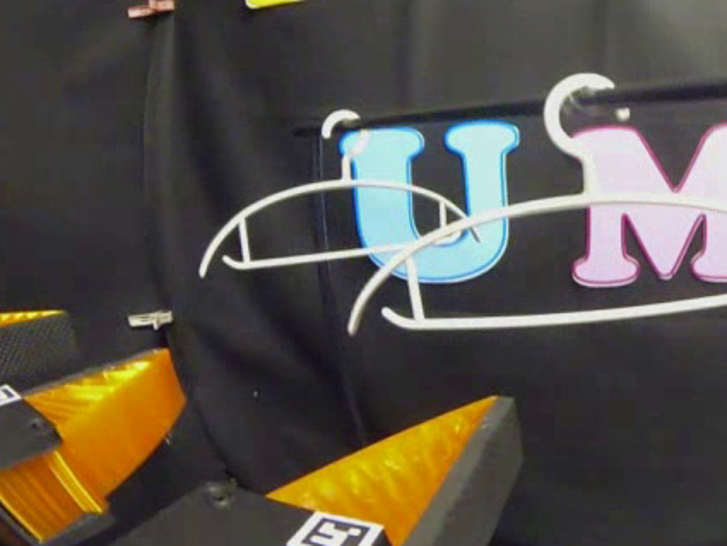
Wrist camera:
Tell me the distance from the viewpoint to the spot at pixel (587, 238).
The camera is 805 millimetres from the spot at pixel (587, 238).
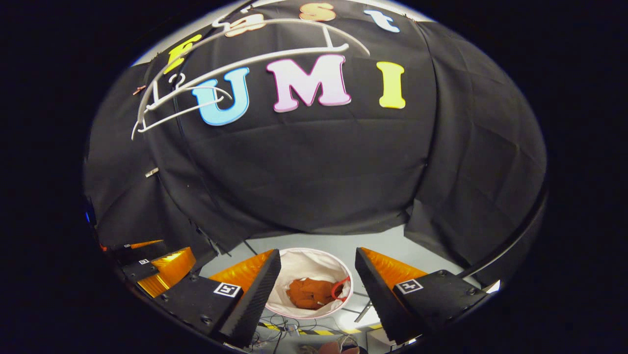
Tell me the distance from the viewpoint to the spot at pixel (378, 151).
The camera is 745 millimetres from the spot at pixel (378, 151).
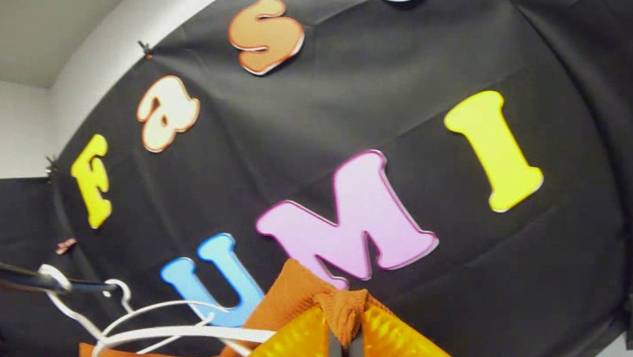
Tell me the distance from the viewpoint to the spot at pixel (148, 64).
The camera is 756 millimetres from the spot at pixel (148, 64).
